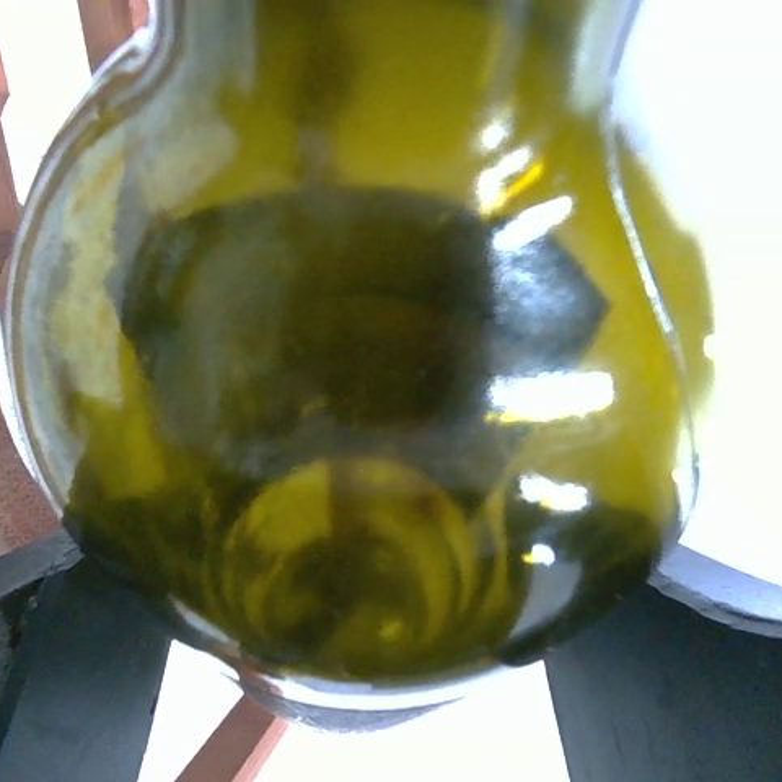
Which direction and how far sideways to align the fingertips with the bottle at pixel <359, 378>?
Right 0.2 centimeters
